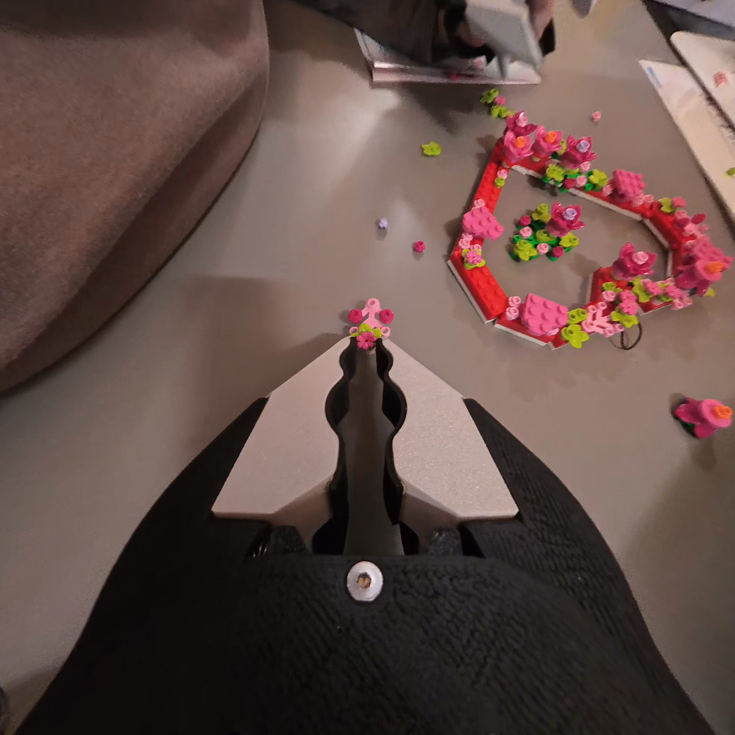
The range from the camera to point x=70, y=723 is 0.038m.
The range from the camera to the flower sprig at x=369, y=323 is 0.159m.
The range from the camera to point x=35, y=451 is 0.133m.
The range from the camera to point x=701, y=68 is 0.350m.
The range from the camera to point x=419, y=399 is 0.095m.
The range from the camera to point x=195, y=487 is 0.070m.
